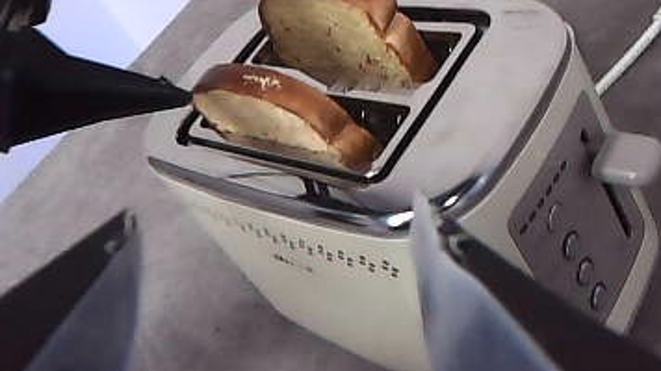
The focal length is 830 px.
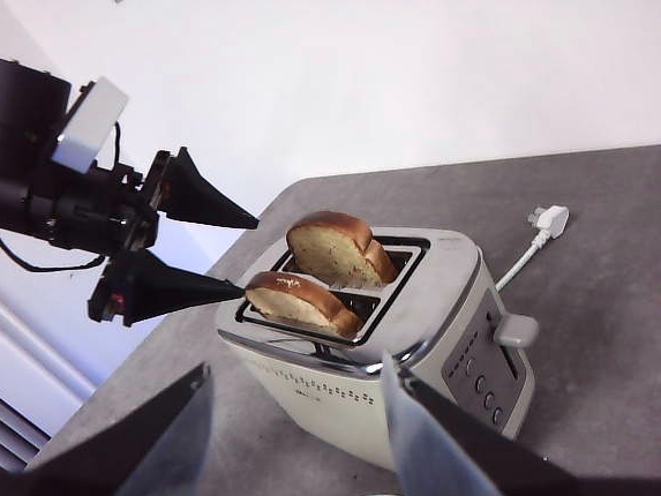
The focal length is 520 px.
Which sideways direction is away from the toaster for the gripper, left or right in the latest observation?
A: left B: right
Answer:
A
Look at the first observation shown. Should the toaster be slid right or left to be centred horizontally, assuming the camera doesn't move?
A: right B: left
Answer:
B
